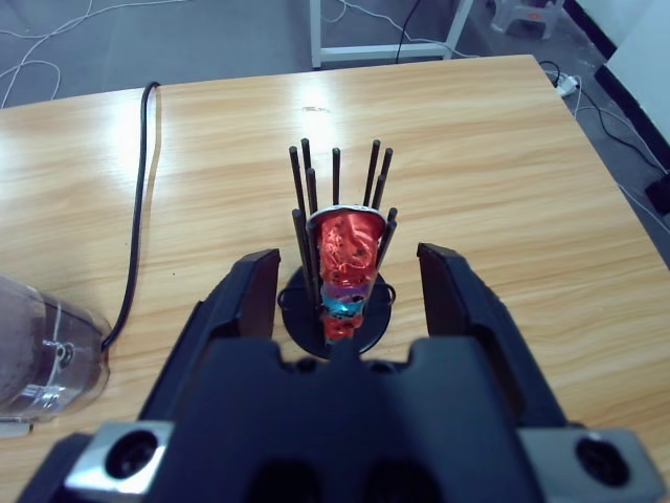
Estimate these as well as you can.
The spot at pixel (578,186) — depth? 405 millimeters
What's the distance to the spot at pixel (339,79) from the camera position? 457 millimeters
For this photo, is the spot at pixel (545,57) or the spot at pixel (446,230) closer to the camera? the spot at pixel (446,230)
